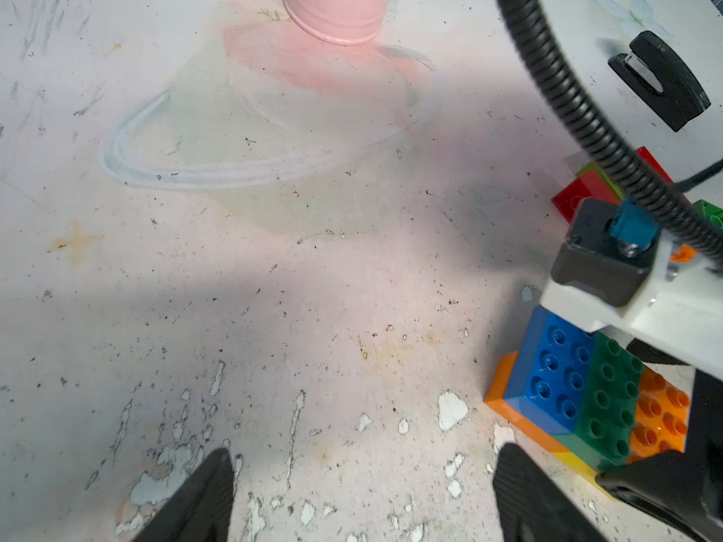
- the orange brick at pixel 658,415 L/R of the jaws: right
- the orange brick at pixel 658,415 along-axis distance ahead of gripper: 8.0 cm
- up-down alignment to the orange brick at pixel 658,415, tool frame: down 8.7 cm
